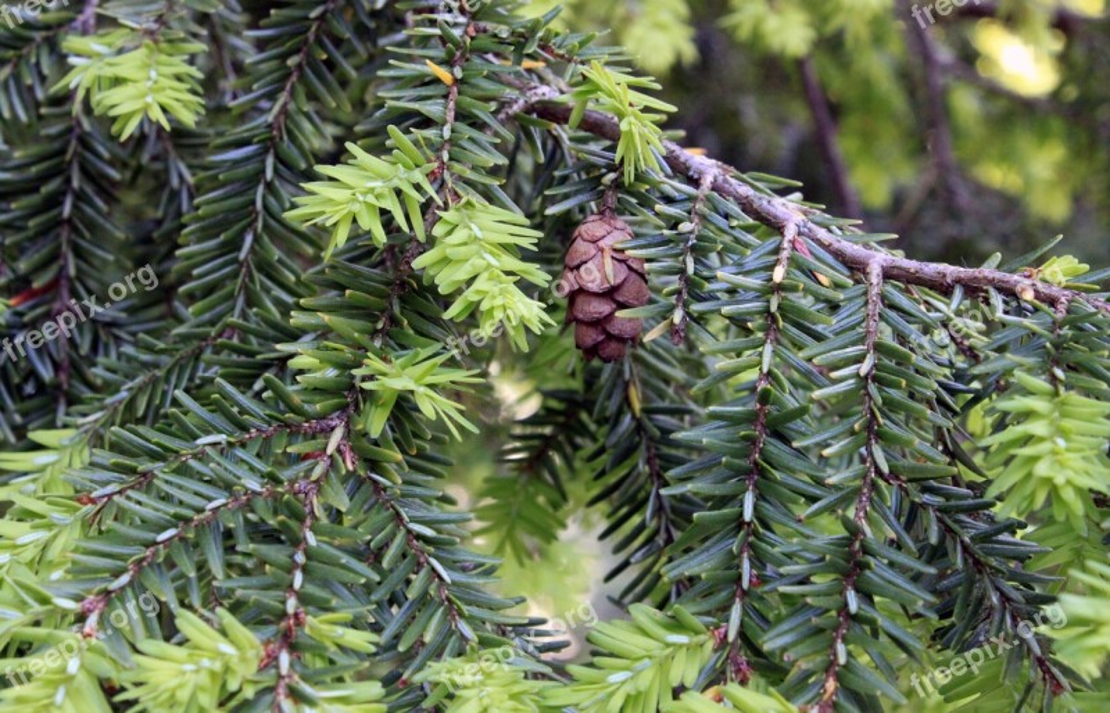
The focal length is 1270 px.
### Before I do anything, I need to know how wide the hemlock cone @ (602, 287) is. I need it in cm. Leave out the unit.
1.2

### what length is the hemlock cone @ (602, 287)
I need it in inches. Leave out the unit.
0.9

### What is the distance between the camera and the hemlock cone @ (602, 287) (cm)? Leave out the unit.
18.9

